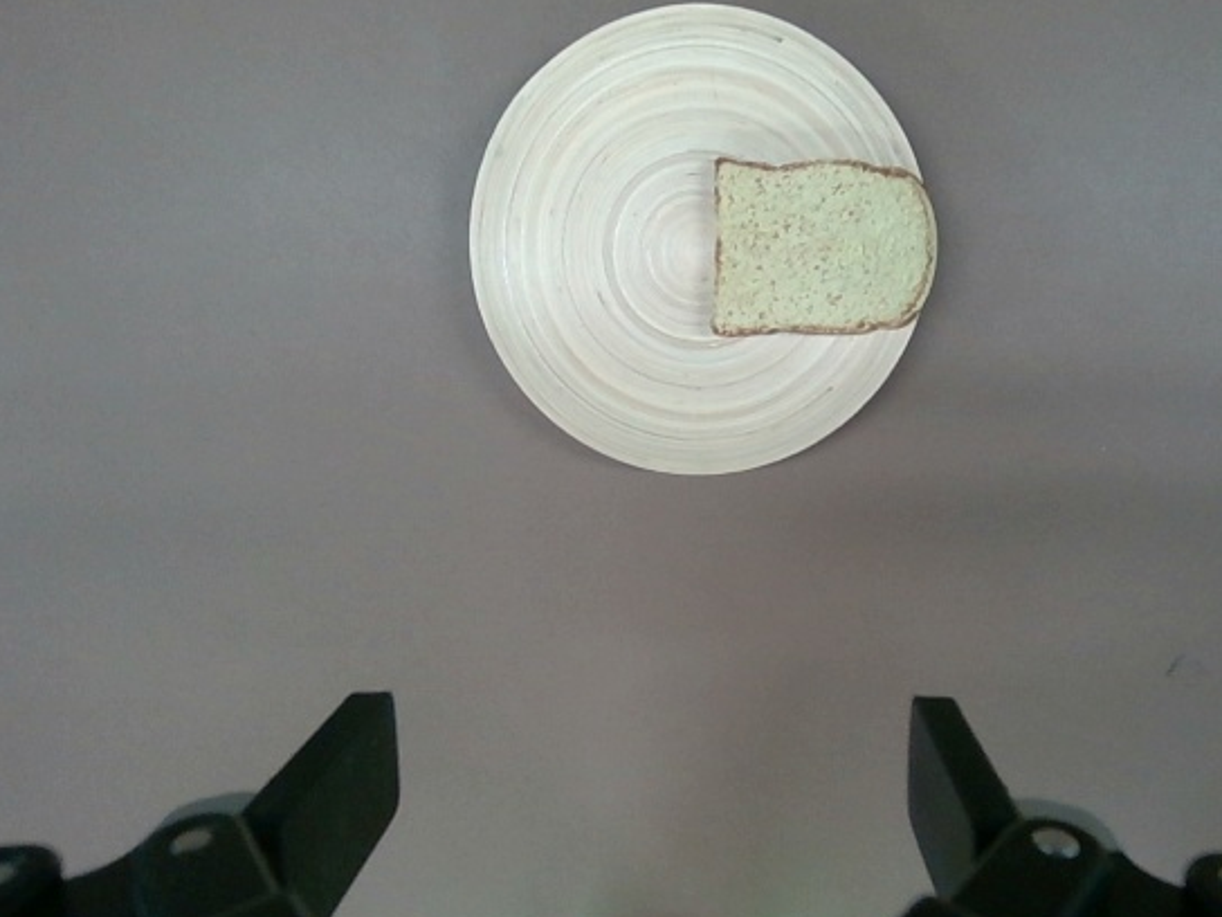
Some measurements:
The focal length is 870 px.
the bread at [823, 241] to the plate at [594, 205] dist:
16 centimetres
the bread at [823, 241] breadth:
14 centimetres
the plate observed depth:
59 centimetres
